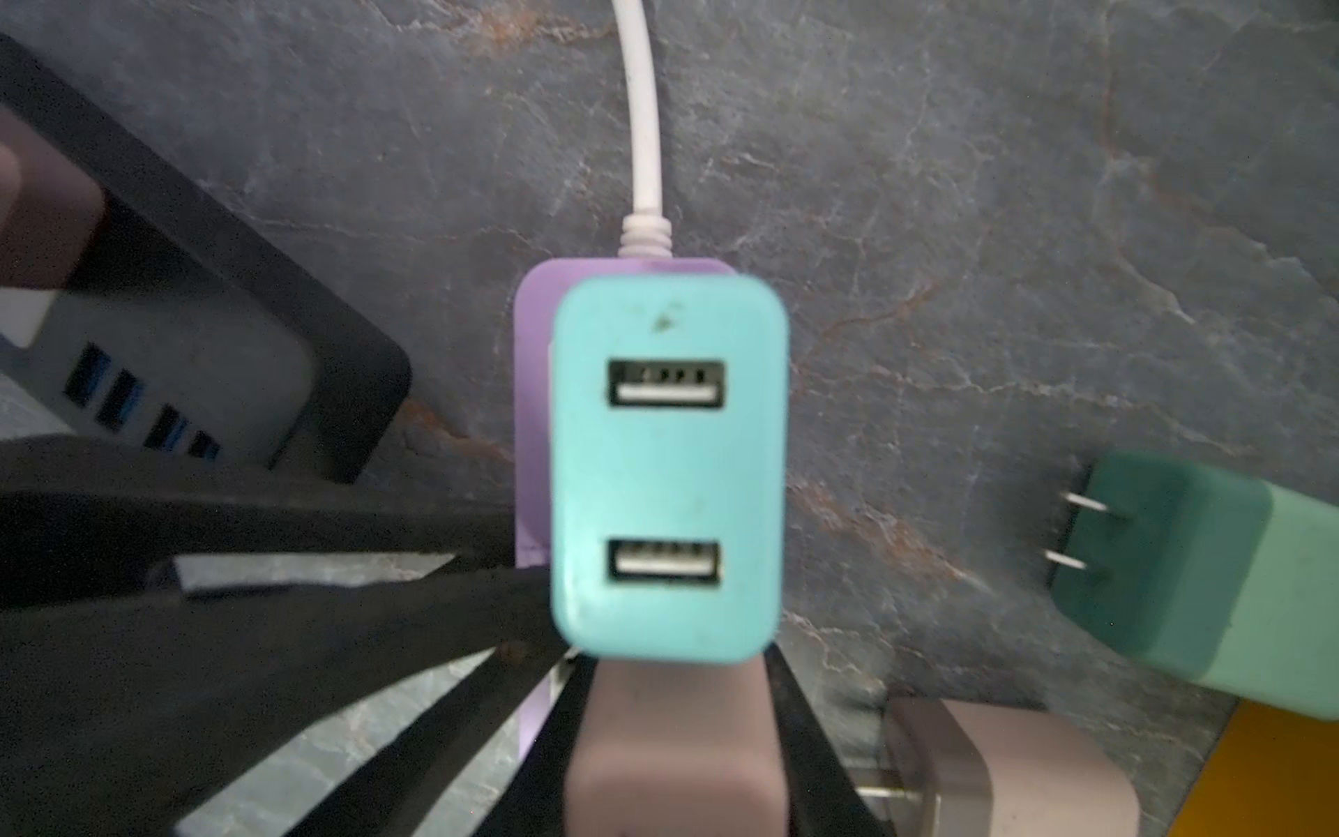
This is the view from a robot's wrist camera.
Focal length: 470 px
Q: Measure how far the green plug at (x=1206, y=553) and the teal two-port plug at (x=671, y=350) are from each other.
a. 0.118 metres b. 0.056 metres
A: a
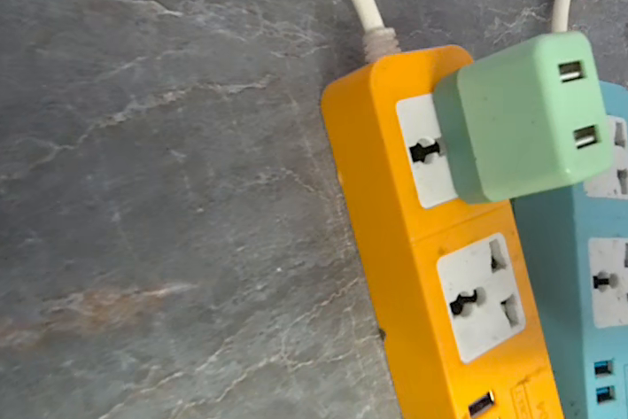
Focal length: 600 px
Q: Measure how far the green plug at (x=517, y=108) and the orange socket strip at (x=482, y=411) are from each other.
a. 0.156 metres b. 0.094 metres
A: b
